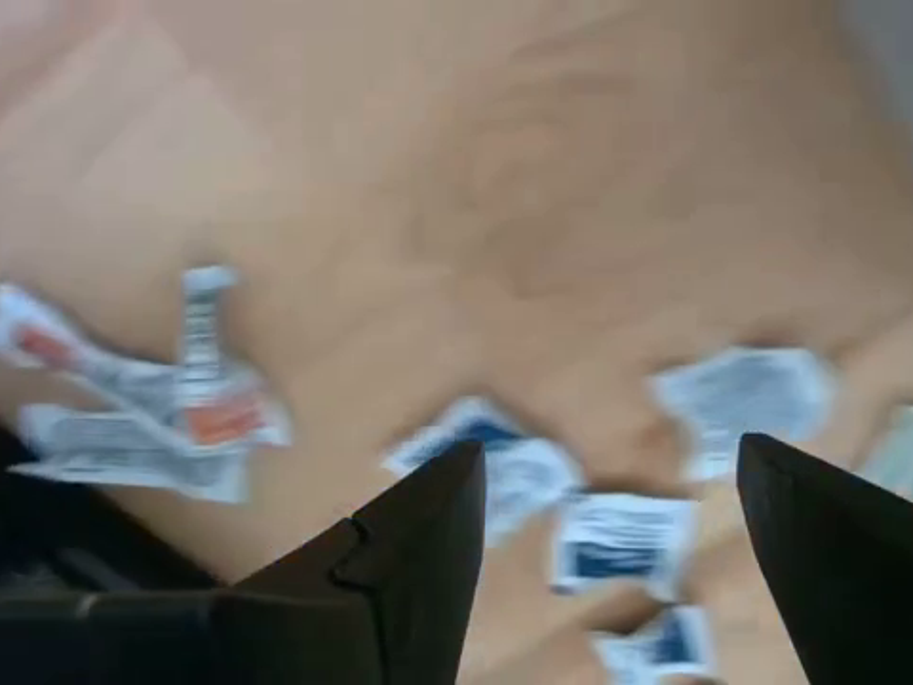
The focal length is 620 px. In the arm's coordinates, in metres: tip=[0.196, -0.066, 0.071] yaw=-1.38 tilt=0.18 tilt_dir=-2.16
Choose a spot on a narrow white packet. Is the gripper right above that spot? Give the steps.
Narrow white packet: pixel (96, 448)
Going straight down, the gripper lands at: (553, 292)
Gap right in the image ≈ -0.134 m
Gap up in the image ≈ -0.038 m
Image right, in the arm's axes = (cos(yaw), sin(yaw)) = (cos(-1.38), sin(-1.38)) = (0.190, -0.982)
Image up, in the arm's axes = (-sin(yaw), cos(yaw)) = (0.982, 0.190)
Move = gap right * image right + gap up * image up = -0.134 * (0.190, -0.982) + (-0.038) * (0.982, 0.190) = (-0.063, 0.124) m
Goal = tip + move = (0.196, -0.066) + (-0.063, 0.124) = (0.133, 0.058) m
Distance to move = sqrt((-0.063)^2 + 0.124^2) = 0.139 m
Lined up (within 0.02 m)? 0.139 >= 0.02, so no
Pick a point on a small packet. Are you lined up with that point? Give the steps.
Small packet: pixel (27, 332)
Going straight down, the gripper lands at: (553, 292)
Gap right in the image ≈ -0.144 m
Gap up in the image ≈ -0.004 m
Image right, in the arm's axes = (cos(yaw), sin(yaw)) = (cos(-1.38), sin(-1.38)) = (0.190, -0.982)
Image up, in the arm's axes = (-sin(yaw), cos(yaw)) = (0.982, 0.190)
Move = gap right * image right + gap up * image up = -0.144 * (0.190, -0.982) + (-0.004) * (0.982, 0.190) = (-0.031, 0.141) m
Goal = tip + move = (0.196, -0.066) + (-0.031, 0.141) = (0.165, 0.075) m
Distance to move = sqrt((-0.031)^2 + 0.141^2) = 0.144 m
Lined up (within 0.02 m)? 0.144 >= 0.02, so no
